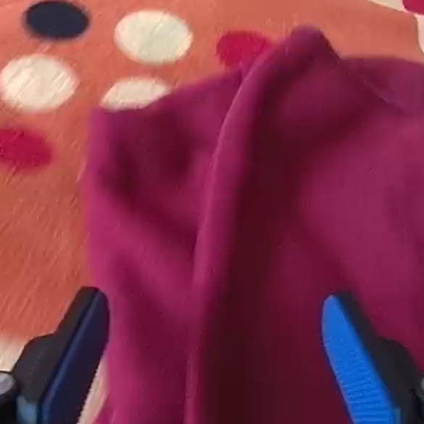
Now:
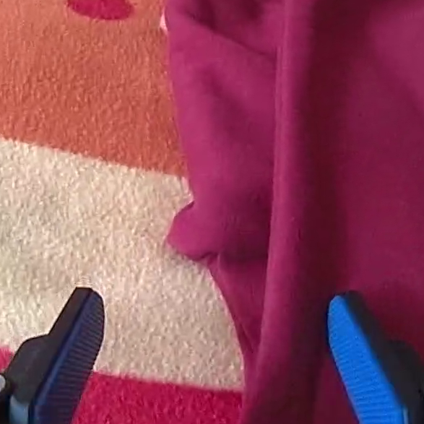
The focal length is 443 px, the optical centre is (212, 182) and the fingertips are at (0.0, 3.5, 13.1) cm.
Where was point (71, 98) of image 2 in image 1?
out of view
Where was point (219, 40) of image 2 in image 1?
[140, 213]
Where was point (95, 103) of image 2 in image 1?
[14, 282]
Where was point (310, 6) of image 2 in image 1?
[238, 173]
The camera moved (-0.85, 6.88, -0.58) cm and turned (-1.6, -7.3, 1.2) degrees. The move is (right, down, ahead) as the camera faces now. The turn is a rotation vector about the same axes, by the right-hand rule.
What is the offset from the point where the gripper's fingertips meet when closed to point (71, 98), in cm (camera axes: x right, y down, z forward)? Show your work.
In image 1: out of view, so can't triangulate
Depth ≈ 17.5 cm
Right of the camera ≈ -5.9 cm
Down from the camera ≈ -3.5 cm
Offset = (right, down, depth) - fingertips = (-5.9, -3.5, 17.5) - (0.0, 3.5, 13.1) = (-5.9, -7.0, 4.4) cm
Between the fingers? no
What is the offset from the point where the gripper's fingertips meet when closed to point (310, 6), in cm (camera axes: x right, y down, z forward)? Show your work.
In image 1: (238, 173)
Lens distortion: too large to triangulate
Depth ≈ 16.4 cm
Right of the camera ≈ 3.9 cm
Down from the camera ≈ -7.0 cm
Offset = (right, down, depth) - fingertips = (3.9, -7.0, 16.4) - (0.0, 3.5, 13.1) = (3.9, -10.5, 3.3) cm
Between the fingers? no
